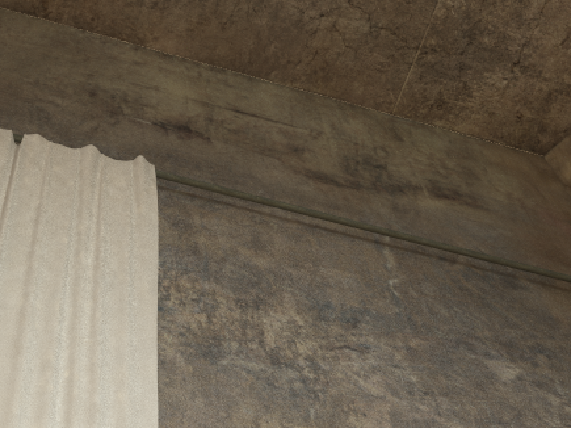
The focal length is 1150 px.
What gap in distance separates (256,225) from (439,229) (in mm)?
1716

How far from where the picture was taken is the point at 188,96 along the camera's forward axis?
9.92 m

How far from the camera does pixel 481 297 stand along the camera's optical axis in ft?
27.2

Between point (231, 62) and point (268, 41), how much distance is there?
0.38 metres

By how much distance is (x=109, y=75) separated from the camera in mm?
9767

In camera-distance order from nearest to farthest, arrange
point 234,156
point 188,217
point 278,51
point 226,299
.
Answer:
point 226,299, point 188,217, point 234,156, point 278,51

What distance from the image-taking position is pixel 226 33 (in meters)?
10.7

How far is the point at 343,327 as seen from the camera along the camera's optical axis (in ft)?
23.8

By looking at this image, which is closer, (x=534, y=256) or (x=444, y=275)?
(x=444, y=275)

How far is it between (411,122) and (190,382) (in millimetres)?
5602

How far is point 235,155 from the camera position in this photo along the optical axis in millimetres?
9128

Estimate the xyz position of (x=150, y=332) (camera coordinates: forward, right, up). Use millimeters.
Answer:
(6190, -731, -641)

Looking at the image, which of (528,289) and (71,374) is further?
(528,289)

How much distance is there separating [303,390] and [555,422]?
168 cm

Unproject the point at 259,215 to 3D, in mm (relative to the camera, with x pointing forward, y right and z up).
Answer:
(8295, -191, -18)

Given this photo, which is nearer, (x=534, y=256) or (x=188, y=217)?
(x=188, y=217)

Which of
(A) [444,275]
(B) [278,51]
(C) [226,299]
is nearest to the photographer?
(C) [226,299]

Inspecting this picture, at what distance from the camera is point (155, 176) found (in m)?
7.92

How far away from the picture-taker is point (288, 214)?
848cm

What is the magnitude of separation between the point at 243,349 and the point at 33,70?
3771 mm

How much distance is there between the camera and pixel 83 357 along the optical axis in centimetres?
572

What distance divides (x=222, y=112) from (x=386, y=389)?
3791mm

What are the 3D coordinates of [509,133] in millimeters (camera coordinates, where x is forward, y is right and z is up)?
(11435, 2131, 748)
